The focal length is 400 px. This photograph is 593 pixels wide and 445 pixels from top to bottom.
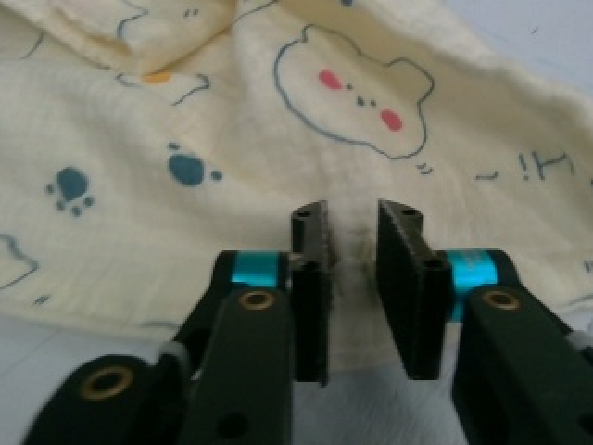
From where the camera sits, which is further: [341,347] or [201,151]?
[201,151]

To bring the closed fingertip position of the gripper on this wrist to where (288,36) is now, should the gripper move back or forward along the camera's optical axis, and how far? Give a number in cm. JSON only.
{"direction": "forward", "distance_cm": 2.1}

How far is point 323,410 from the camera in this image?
0.312 feet

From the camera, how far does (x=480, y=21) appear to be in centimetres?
15.7

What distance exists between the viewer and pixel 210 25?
0.474 ft

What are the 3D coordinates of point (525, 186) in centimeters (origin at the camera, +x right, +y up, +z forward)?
(6.0, 1.0, 10.4)

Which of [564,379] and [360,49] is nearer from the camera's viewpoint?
[564,379]

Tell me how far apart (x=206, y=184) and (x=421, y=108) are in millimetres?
69

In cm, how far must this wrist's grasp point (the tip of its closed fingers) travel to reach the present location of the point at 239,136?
4.3

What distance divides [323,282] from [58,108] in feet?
0.325

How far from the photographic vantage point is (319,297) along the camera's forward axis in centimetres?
7.2

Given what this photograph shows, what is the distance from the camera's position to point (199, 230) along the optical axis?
0.336ft

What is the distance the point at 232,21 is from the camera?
0.148 metres

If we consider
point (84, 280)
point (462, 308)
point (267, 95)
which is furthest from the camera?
point (267, 95)

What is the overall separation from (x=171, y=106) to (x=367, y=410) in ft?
0.330

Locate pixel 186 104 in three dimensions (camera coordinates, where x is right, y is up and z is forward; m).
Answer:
(-0.034, 0.036, 0.126)

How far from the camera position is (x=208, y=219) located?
0.103m

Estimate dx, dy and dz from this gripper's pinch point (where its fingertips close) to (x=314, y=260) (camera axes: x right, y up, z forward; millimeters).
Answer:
(-10, -1, -37)

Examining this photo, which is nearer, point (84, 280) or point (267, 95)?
point (84, 280)

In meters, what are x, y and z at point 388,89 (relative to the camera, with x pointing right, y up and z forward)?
(0.029, 0.042, 0.127)

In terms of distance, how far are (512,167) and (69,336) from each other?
0.120 meters

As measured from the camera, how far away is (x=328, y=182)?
0.106 meters

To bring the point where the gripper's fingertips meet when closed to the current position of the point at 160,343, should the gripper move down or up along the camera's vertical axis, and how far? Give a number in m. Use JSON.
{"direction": "down", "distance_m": 0.020}

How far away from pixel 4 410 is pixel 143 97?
0.090 metres

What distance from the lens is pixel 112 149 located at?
0.112 meters

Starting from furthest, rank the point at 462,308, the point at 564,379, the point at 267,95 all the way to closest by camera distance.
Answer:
the point at 267,95 → the point at 462,308 → the point at 564,379
